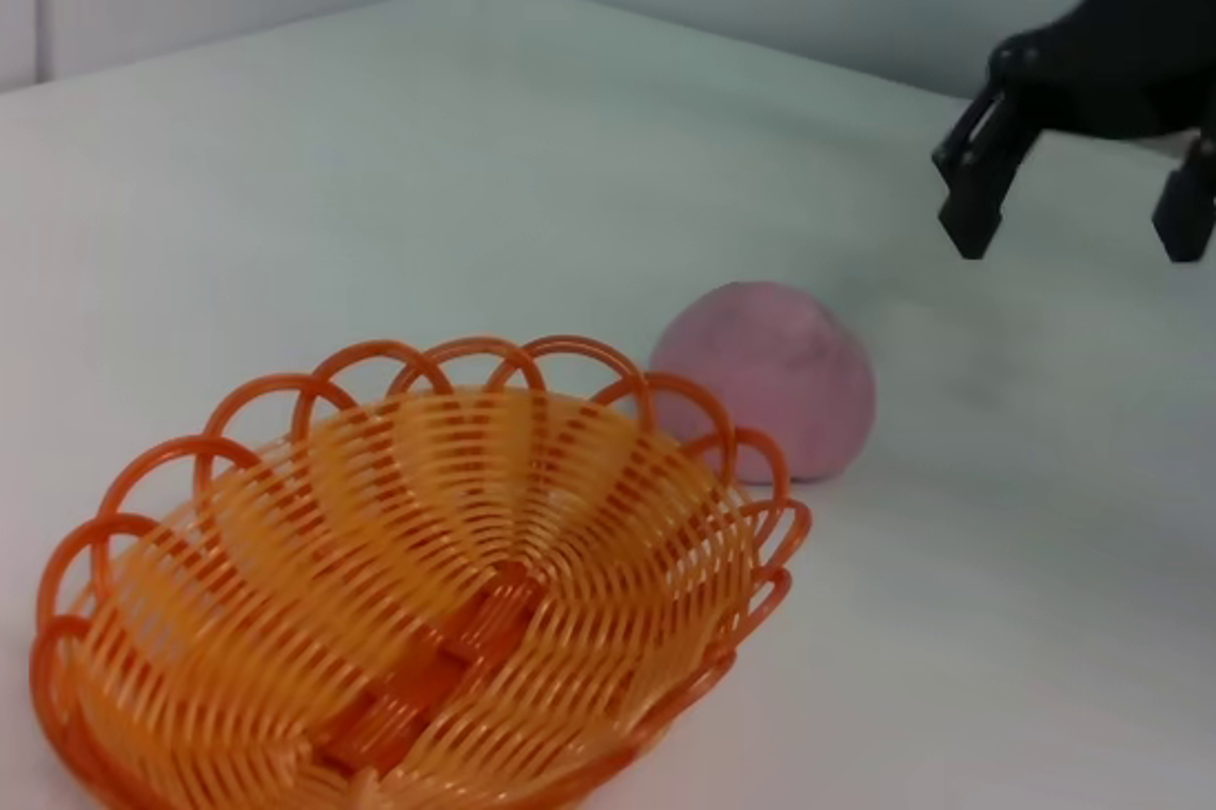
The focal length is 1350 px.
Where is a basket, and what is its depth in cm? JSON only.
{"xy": [422, 598], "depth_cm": 29.5}
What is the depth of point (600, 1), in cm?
84.1
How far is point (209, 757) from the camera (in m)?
0.24
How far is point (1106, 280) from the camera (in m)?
0.55
